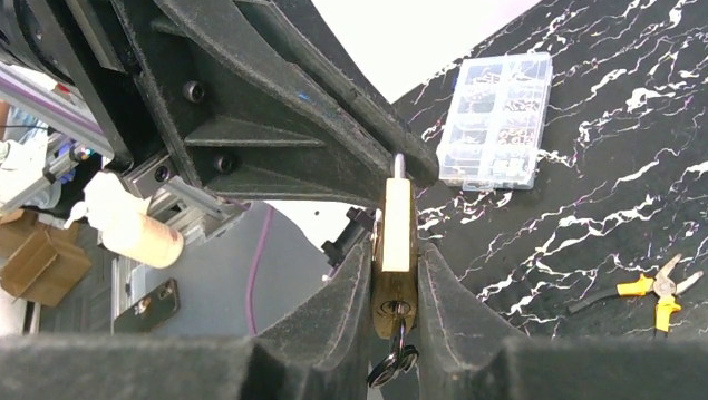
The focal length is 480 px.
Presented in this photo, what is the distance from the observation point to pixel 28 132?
1327mm

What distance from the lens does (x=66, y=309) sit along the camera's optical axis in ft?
7.720

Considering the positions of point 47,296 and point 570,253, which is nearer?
point 570,253

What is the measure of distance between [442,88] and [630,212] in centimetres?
35.9

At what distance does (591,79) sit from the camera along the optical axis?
63.9 centimetres

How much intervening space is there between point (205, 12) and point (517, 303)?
20.46 inches

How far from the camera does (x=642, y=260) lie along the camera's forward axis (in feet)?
1.666

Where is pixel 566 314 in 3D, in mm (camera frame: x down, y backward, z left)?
(130, -527, -241)

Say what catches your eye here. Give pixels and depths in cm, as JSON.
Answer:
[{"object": "gold padlock", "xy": [396, 212], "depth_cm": 13.0}]

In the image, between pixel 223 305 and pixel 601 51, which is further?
pixel 223 305

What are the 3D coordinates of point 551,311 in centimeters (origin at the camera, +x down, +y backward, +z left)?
(12.8, -53.8, -22.7)

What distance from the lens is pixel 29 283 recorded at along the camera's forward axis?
2.304 metres

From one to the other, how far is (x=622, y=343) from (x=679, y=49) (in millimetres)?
720

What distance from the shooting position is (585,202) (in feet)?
1.870

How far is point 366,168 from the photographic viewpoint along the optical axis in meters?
0.153

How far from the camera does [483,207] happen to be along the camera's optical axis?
2.106 feet

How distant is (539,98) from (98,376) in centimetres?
67.2
